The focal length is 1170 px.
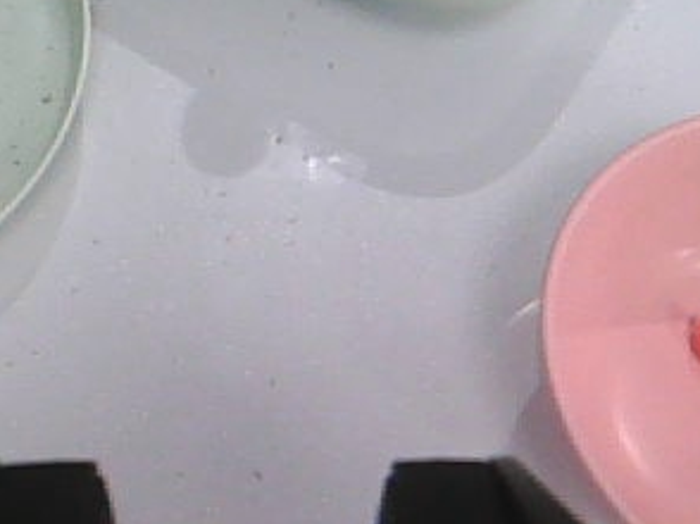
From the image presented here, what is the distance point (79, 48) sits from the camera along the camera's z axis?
1.153ft

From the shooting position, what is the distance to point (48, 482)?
0.104m

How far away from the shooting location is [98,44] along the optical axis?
0.375 m

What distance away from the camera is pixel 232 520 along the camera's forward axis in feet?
1.052

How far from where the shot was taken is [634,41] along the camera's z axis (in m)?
0.398

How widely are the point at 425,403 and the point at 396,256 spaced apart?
0.152 ft

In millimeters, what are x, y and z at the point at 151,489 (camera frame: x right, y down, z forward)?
(-55, 63, 321)

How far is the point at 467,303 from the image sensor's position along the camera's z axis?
355mm

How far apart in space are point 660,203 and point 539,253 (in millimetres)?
47

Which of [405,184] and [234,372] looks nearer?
[234,372]

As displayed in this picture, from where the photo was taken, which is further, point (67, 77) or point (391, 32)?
point (391, 32)

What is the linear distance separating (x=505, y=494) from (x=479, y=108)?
11.20 inches

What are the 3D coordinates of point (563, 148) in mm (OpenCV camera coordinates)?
(67, -36, 380)

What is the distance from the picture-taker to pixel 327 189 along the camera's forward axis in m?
0.364

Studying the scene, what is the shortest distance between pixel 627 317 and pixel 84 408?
0.509ft

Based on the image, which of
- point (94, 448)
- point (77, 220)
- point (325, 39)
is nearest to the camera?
point (94, 448)

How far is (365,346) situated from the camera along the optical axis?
345 millimetres

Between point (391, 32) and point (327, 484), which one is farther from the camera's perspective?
point (391, 32)

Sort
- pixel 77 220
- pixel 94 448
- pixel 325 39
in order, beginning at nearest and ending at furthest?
pixel 94 448, pixel 77 220, pixel 325 39

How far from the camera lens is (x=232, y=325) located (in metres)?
0.342

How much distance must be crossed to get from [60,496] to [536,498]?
42 mm

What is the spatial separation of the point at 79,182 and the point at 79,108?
2.6cm

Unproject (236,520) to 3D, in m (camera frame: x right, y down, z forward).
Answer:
(-0.031, 0.071, 0.321)
